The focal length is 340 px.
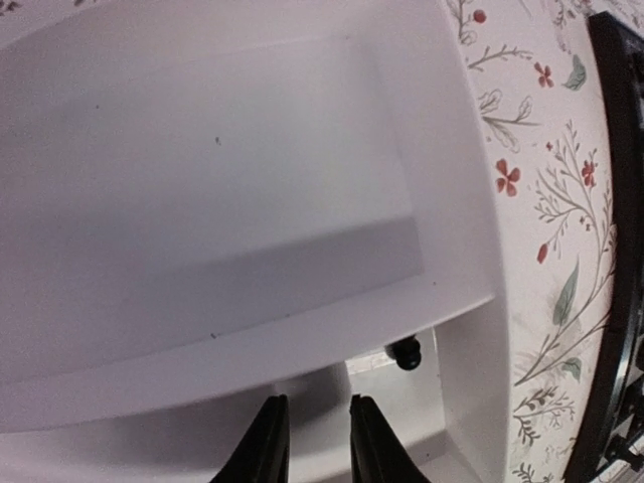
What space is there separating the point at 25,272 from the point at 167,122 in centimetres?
6.3

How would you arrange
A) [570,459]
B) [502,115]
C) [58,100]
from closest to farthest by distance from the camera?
[58,100], [502,115], [570,459]

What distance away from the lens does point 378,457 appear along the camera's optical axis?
63mm

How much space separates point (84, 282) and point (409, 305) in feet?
0.318

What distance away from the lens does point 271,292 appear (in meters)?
0.094

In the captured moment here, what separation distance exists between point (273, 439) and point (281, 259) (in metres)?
0.047

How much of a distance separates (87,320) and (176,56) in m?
0.080

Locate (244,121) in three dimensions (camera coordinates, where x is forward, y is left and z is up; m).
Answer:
(0.089, 0.021, 0.032)

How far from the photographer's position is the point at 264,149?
0.091 m

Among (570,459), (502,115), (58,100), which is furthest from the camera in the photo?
(570,459)

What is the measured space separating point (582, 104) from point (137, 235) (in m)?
0.187

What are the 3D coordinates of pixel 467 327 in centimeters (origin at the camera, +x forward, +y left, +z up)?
(10.7, -5.1, -3.1)

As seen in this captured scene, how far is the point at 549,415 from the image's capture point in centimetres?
13.1

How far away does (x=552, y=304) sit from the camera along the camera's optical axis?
0.122m

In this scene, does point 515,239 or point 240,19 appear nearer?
point 240,19

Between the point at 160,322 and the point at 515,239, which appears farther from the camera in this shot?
the point at 515,239

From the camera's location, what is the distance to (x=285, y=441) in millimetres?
85

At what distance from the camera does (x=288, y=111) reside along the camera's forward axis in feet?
0.301

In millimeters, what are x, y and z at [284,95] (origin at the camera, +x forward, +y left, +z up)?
(91, 10, 40)

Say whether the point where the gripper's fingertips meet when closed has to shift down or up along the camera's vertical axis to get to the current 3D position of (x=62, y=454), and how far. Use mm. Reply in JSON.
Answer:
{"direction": "down", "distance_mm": 25}

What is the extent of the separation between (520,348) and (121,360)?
0.477 feet

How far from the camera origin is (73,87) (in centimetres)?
7.7

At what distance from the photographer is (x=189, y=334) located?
3.51 inches

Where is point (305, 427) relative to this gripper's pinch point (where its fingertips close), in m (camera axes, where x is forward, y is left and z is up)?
(0.006, 0.005, -0.010)

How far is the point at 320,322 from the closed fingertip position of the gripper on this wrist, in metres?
0.027

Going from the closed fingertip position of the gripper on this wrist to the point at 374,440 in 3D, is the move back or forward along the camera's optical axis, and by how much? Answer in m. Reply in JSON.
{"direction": "back", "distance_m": 0.025}

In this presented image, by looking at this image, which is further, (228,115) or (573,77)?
(573,77)
